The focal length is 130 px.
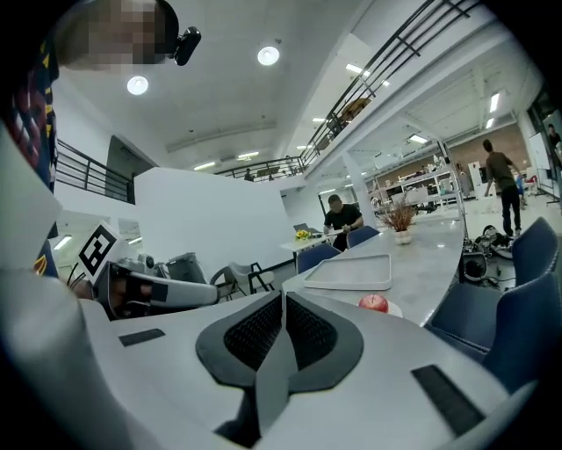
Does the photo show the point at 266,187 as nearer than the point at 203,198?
No

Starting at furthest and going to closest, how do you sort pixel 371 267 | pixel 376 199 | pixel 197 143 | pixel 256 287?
pixel 376 199
pixel 197 143
pixel 256 287
pixel 371 267

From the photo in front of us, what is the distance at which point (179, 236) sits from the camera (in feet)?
8.672

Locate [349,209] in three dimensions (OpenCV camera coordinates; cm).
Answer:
(99.1, -26.1, 180.1)

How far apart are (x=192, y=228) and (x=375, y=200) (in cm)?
776.1

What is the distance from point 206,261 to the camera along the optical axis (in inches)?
110.16

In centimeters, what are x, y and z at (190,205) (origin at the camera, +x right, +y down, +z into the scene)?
(-218.1, -53.2, 277.5)

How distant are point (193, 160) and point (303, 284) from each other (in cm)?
771.1

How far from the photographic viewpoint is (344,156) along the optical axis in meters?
2.981

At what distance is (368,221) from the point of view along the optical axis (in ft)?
9.492

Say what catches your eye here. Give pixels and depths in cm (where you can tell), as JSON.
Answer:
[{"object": "plate", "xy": [396, 308]}, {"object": "apple", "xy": [373, 303], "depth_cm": 26.0}]

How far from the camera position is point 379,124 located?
5.888 feet

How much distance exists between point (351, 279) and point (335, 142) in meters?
3.653

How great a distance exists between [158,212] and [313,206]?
5490 millimetres

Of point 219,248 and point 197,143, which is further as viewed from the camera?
point 197,143

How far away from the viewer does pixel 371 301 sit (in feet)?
0.892

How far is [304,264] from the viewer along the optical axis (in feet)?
2.961

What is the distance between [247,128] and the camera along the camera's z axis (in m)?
4.978
